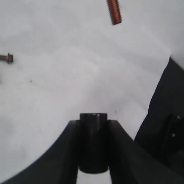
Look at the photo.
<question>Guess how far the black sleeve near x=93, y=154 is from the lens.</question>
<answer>10.6 cm</answer>
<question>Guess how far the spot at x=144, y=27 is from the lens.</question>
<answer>74.5 cm</answer>
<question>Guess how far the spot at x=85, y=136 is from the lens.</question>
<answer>11.0 cm</answer>
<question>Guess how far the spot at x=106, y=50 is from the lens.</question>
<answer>55.5 cm</answer>
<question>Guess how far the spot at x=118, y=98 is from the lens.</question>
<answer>47.7 cm</answer>
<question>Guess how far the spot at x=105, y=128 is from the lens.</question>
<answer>11.2 cm</answer>
